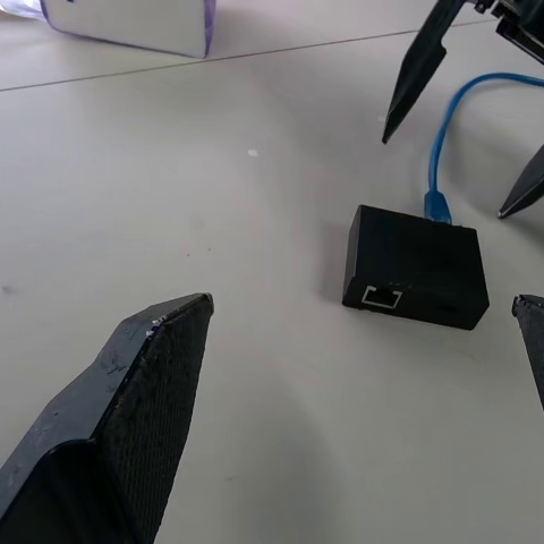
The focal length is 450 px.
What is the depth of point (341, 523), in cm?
12.7
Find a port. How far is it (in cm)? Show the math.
Location: (380, 297)
Edges: (364, 294), (398, 301)
Size in the image = √((398 - 364)² + (301 - 294)²) = 35 px
True size ≈ 1.4 cm
Depth = focal length · true size / size in the image = 450 · 1.4 / 35 = 18.0 cm
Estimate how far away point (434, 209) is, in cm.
22.3
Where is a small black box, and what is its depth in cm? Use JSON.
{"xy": [411, 266], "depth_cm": 17.9}
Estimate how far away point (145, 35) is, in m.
0.277
